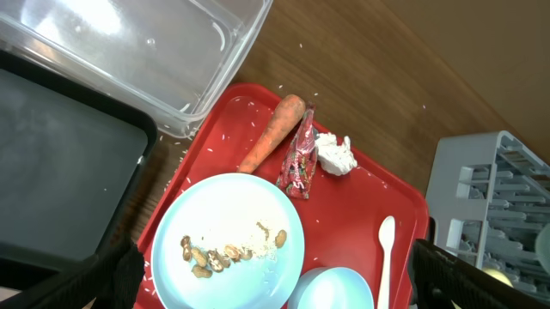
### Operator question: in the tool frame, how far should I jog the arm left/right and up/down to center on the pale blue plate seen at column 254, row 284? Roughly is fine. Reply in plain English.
The in-plane displacement from the gripper axis to the pale blue plate seen at column 254, row 284 amounts to 3 centimetres left and 23 centimetres down.

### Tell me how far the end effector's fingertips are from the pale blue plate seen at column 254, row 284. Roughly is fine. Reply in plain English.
Around 28 centimetres to the pale blue plate seen at column 254, row 284.

